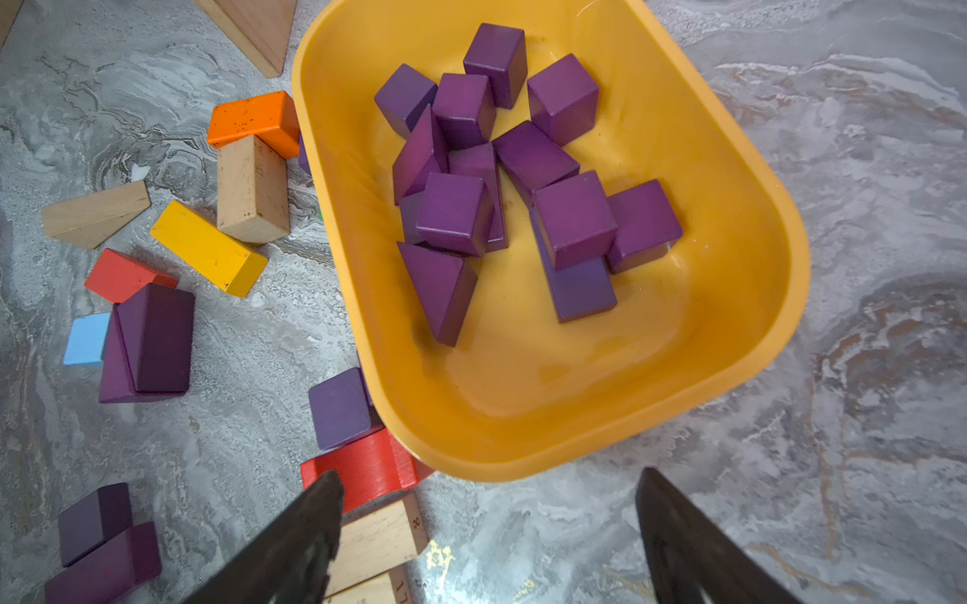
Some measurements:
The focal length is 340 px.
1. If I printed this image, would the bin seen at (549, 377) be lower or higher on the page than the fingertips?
higher
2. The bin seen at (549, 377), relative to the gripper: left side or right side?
right
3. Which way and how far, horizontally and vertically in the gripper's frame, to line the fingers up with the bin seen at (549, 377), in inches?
right by 1.3 inches, down by 1.0 inches
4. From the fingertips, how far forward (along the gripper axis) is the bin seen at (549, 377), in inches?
roughly 3.1 inches
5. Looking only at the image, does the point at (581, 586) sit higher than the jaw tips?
no
